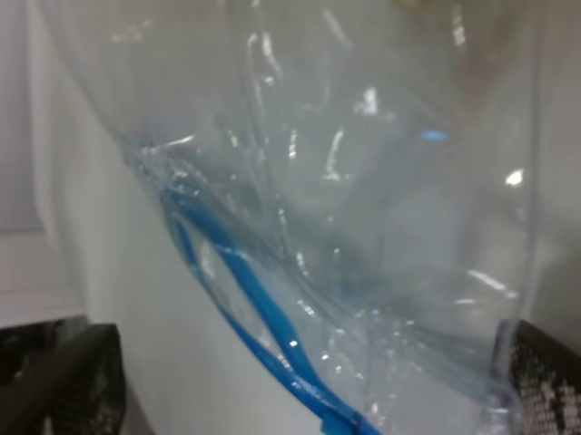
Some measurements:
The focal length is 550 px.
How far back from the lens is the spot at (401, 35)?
The depth of the spot at (401, 35) is 5.9 inches.
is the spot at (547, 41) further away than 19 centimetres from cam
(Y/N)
N
